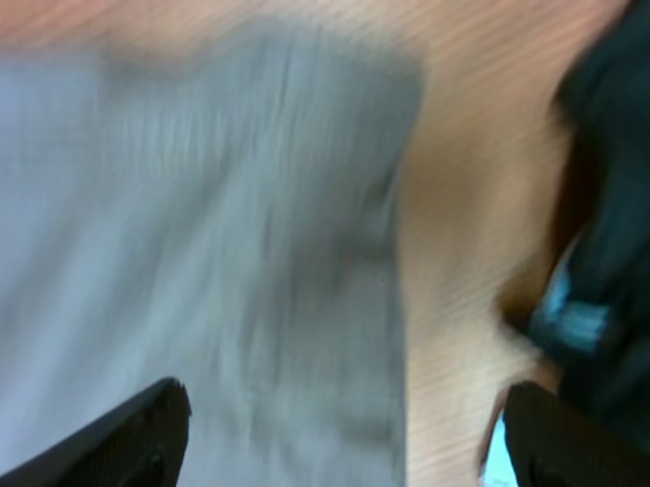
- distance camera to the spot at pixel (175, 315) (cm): 22.7
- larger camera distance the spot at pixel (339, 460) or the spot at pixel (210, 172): spot at pixel (339, 460)
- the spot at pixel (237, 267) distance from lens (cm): 21.6
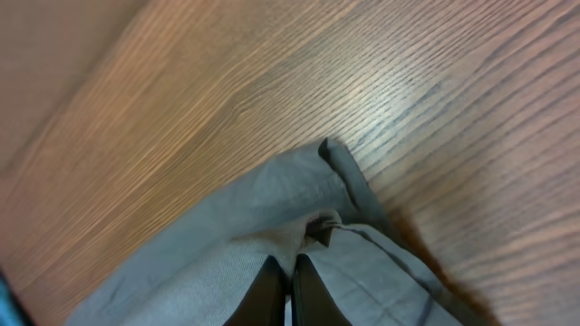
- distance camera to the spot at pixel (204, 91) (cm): 30.1
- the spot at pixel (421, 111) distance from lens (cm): 22.7
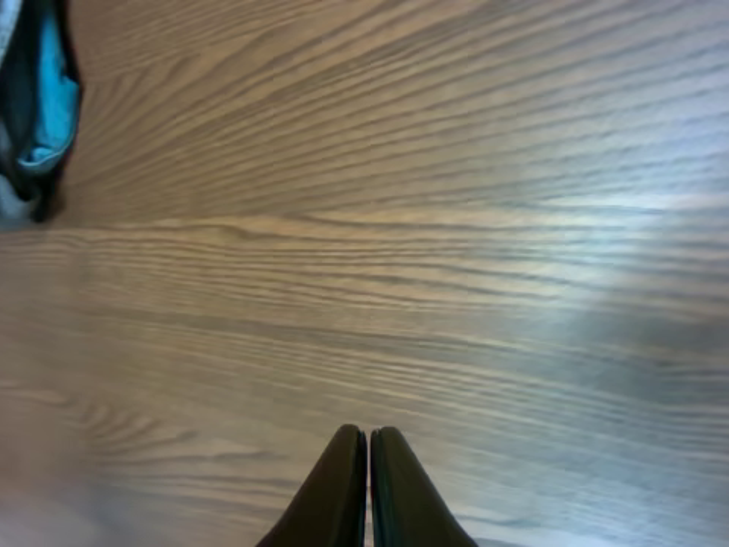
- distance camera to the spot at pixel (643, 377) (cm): 22.0
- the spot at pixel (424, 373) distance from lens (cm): 27.8
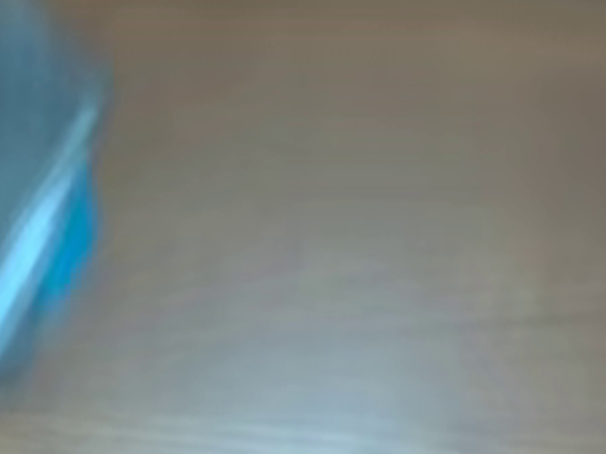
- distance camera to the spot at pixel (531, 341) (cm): 64.7
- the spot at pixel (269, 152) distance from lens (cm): 68.3
